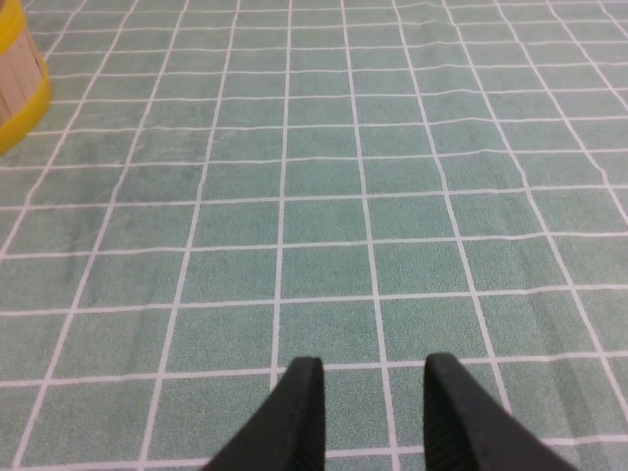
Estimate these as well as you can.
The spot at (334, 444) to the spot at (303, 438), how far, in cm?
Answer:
15.5 cm or so.
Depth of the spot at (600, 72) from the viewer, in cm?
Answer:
I'd say 44.9 cm.
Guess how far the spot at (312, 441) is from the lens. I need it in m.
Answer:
Estimated at 0.097 m.
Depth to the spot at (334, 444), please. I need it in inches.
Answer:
Its depth is about 9.2 in.
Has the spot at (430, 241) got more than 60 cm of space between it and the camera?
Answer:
No.
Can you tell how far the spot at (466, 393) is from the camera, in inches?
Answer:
Estimated at 3.8 in.
